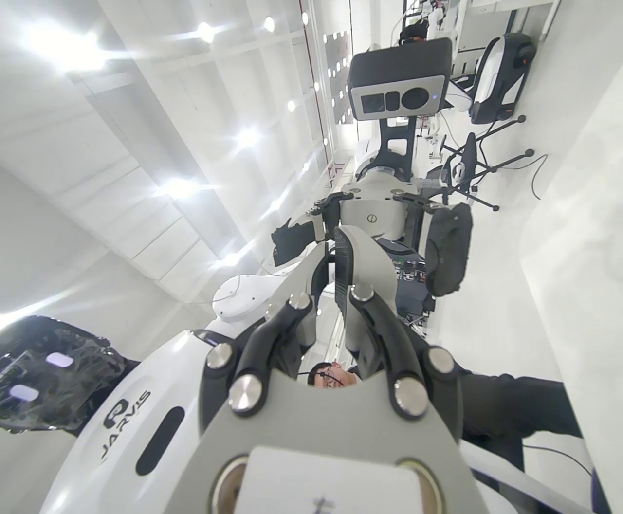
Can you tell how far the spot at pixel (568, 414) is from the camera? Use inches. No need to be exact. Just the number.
23
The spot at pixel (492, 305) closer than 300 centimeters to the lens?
yes
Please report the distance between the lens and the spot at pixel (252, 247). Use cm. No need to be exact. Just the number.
410
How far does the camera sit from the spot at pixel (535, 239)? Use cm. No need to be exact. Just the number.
34
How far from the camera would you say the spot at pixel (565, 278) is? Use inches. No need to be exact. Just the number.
11
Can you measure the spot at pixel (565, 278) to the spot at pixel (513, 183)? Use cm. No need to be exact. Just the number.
229
